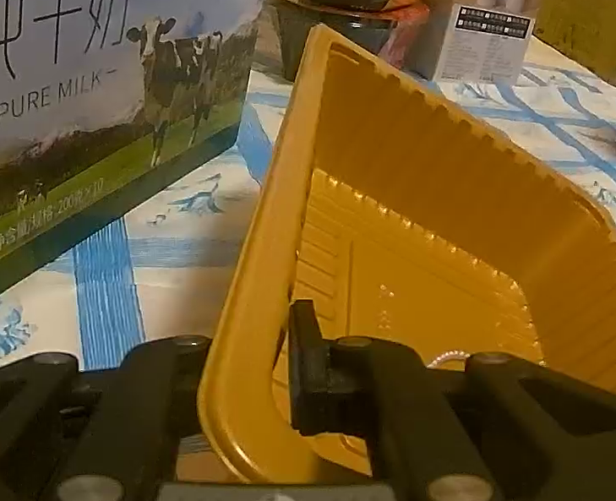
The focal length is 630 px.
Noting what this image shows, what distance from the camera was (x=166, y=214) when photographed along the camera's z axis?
345 millimetres

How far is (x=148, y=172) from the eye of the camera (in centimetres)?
34.1

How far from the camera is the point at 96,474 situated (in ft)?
0.215

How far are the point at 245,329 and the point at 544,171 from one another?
0.861ft

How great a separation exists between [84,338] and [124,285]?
0.040m

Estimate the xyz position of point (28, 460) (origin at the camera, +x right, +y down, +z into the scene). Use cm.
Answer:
(-3.5, 2.8, 7.3)

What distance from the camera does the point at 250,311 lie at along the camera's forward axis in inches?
4.92

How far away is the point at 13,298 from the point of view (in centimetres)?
26.2

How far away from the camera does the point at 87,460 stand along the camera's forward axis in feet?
0.223

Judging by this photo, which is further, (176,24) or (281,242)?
(176,24)

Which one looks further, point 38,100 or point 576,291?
point 576,291

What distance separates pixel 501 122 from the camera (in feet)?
1.952

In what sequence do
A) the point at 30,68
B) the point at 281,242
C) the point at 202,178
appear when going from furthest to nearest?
the point at 202,178, the point at 30,68, the point at 281,242

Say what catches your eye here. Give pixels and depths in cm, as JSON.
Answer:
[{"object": "tray", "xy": [427, 214], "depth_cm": 34.4}, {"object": "small box", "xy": [491, 2], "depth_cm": 63.2}]

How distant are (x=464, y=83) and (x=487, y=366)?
62.4 cm

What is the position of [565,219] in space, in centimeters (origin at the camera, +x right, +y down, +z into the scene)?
(14.7, -1.4, 33.9)

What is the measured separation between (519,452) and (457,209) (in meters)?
0.275

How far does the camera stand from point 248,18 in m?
0.366
